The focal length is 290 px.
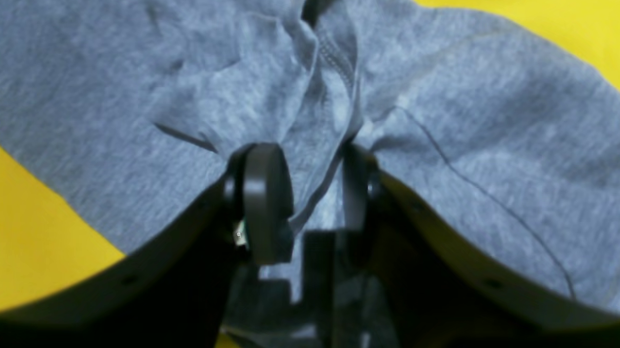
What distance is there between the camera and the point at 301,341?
0.11 metres

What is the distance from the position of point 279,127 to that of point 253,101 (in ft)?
0.05

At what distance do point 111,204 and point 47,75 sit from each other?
8.1 centimetres

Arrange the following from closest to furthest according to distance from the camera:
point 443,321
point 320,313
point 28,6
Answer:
point 443,321 → point 320,313 → point 28,6

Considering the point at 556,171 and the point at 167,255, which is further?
the point at 556,171

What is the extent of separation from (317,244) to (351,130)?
4.9cm

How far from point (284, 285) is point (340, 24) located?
116 millimetres

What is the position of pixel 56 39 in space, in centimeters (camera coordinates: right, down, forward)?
(-13.9, -7.4, 15.5)

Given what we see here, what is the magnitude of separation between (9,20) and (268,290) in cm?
20.7

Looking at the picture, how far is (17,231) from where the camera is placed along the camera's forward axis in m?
0.15

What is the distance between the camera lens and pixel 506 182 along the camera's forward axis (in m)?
0.12

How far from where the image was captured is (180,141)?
0.15 m

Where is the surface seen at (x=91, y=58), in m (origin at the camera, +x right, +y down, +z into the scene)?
(-0.116, -0.062, 0.151)

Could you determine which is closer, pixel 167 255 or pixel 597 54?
pixel 167 255

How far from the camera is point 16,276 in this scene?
0.475ft

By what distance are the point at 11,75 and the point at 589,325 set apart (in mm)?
246

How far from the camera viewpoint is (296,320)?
114 millimetres

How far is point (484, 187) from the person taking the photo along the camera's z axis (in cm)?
12.3

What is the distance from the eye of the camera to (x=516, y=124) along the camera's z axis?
0.12 meters

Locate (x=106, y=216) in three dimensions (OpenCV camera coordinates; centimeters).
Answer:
(-10.3, 2.1, 14.4)

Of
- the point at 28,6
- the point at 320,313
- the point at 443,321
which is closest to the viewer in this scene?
the point at 443,321

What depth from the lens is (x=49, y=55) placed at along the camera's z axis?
0.506ft

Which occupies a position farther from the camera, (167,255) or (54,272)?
(54,272)
